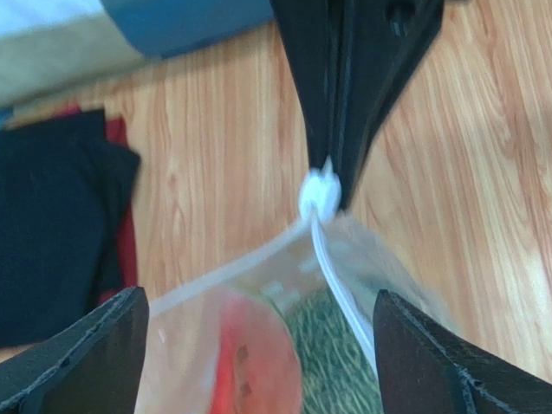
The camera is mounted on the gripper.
Camera distance of point (134, 154)? Report lengths in millimeters. A rough figure will do. Say it as you would aloud.
=> five hundred forty-two millimetres
dist point (256, 230) to point (451, 352)? Report lengths in millimeters. A rough figure will do. Say it as you would aloud.
=> three hundred eighty-nine millimetres
Now find how far point (122, 245) is from point (164, 138). Report lengths in millimeters. A rough figure will do. Say it as you would aloud.
=> one hundred seventeen millimetres
what is distance of point (164, 138) to the camera
Report lengths in millimeters. A rough figure will do. Say it as you would aloud.
=> five hundred fifty-eight millimetres
